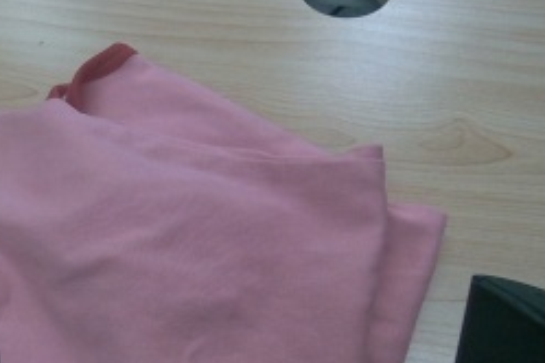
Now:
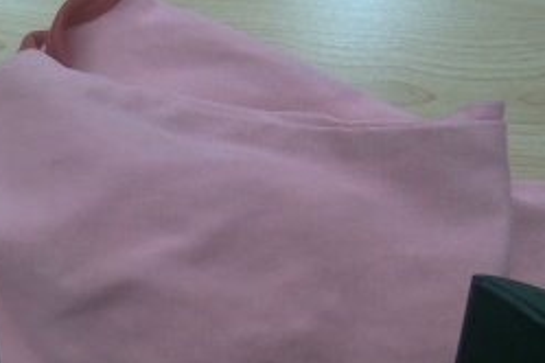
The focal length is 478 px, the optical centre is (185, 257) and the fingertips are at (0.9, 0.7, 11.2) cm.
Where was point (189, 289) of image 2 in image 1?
[151, 265]
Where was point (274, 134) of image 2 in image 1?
[223, 163]
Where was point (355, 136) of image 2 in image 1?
[280, 167]
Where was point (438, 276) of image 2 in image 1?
[330, 266]
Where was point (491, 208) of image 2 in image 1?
[371, 220]
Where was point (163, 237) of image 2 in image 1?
[136, 230]
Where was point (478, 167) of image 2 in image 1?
[363, 191]
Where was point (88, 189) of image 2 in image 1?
[87, 196]
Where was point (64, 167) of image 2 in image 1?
[72, 181]
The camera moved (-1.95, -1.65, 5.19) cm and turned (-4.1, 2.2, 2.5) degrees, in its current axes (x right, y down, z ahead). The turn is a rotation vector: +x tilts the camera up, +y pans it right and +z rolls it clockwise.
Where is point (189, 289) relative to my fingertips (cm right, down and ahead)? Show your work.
Match in image 1: (151, 265)
Lens distortion: small
Without the rotation = (151, 265) rotated by (4.1, -2.2, -2.5) degrees = (132, 233)
Shift in x = 132 - 189 = -57 px
Pixels from centre = 132 - 185 = -53 px
Depth = (focal length * move right - pixels from centre * move ahead) / shift = (478 * (-1.95) - (-53) * 5.19) / (-57) = (-932.1 - (-275.07)) / (-57) = -657.03 / (-57) = 11.5 cm
Right of the camera = (x - centre x) * depth / focal length = (189 - 185) * 11.5 / 478 = 0.1 cm
Down from the camera = (y - centre y) * depth / focal length = (289 - 257) * 11.5 / 478 = 0.8 cm
Offset = (right, down, depth) - fingertips = (0.1, 0.8, 11.5) - (0.9, 0.7, 11.2) = (-0.8, 0.1, 0.3) cm
Between the fingers? yes
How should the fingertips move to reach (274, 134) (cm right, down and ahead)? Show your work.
Match in image 1: (223, 163)
Lens distortion: small
Without the rotation = (223, 163) rotated by (4.1, -2.2, -2.5) degrees = (200, 126)
Shift in x = 200 - 274 = -74 px
Pixels from centre = 200 - 185 = 15 px
Depth = (focal length * move right - pixels from centre * move ahead) / shift = (478 * (-1.95) - 15 * 5.19) / (-74) = (-932.1 - 77.85) / (-74) = -1009.95 / (-74) = 13.6 cm
Right of the camera = (x - centre x) * depth / focal length = (274 - 185) * 13.6 / 478 = 2.5 cm
Down from the camera = (y - centre y) * depth / focal length = (134 - 257) * 13.6 / 478 = -3.5 cm
Offset = (right, down, depth) - fingertips = (2.5, -3.5, 13.6) - (0.9, 0.7, 11.2) = (1.6, -4.2, 2.4) cm
Between the fingers? no
